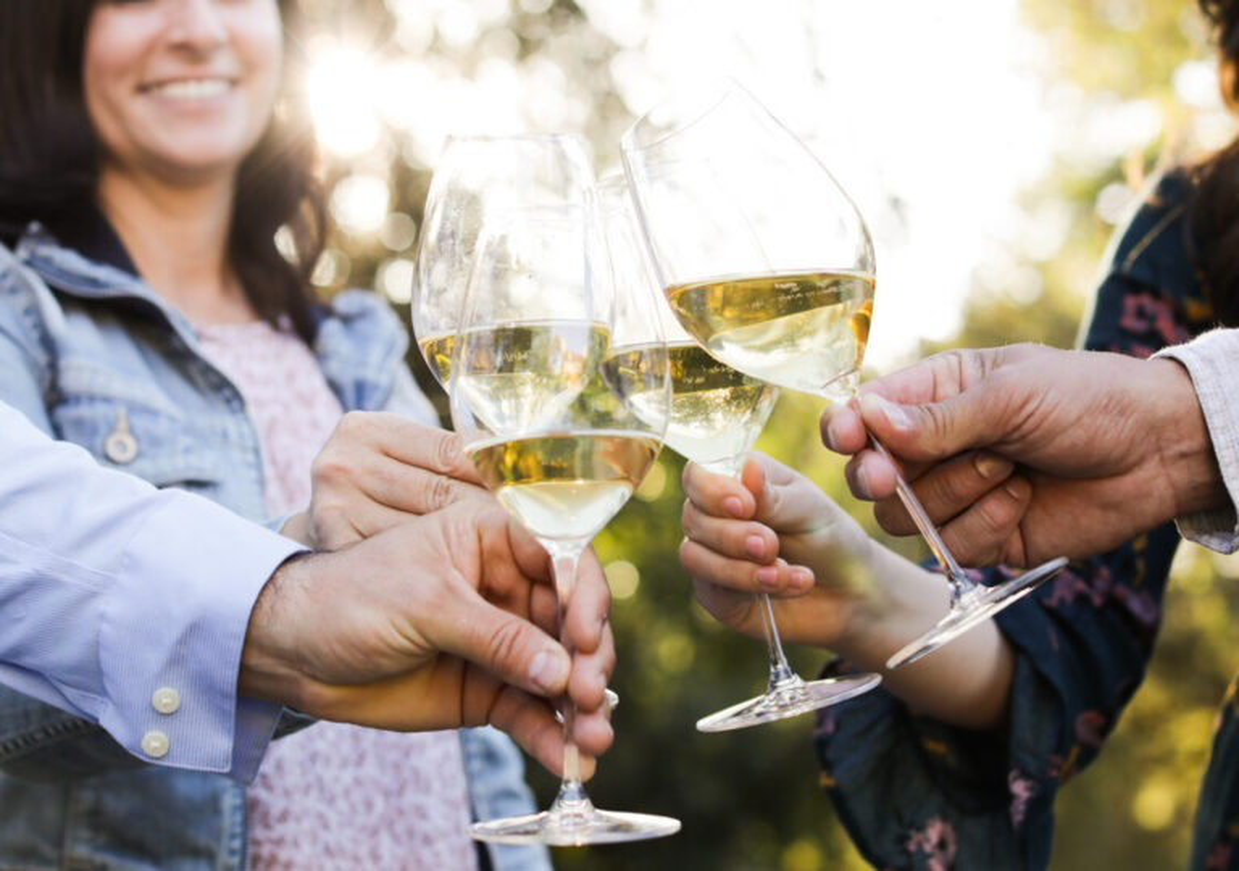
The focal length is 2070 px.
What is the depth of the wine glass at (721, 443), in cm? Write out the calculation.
Edges: (616, 170), (756, 728)
Real size ≈ 20.1 cm
Apparent size = √((756 − 616)² + (728 − 170)²) = 575 px
Depth = focal length × real size ÷ apparent size = 2070 × 20.1 ÷ 575 = 72.4 cm
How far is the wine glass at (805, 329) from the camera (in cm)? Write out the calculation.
Edges: (669, 100), (982, 624)
Real size ≈ 20.5 cm
Apparent size = √((982 − 669)² + (624 − 100)²) = 610 px
Depth = focal length × real size ÷ apparent size = 2070 × 20.5 ÷ 610 = 69.6 cm
